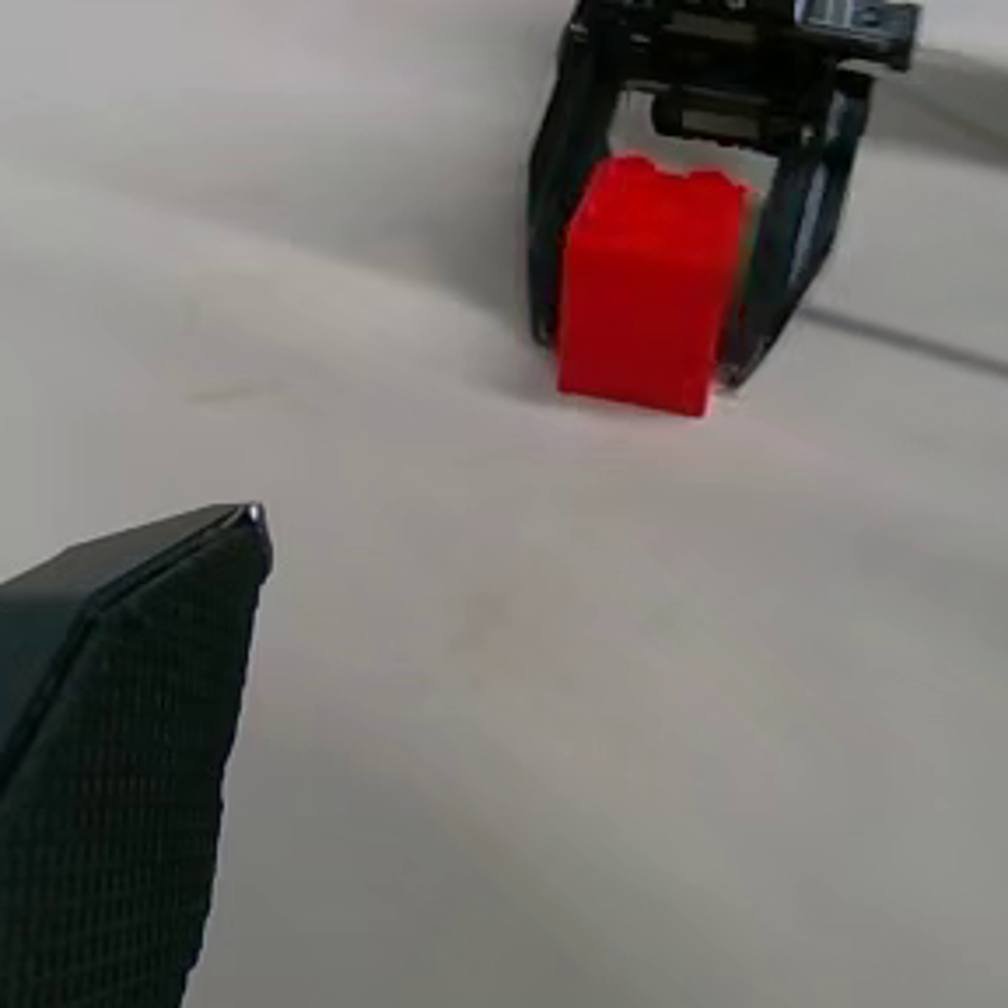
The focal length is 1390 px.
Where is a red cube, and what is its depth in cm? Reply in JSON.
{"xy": [649, 292], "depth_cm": 26.2}
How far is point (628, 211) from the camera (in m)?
0.26
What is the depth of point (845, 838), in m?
0.20
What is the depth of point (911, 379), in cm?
29.5
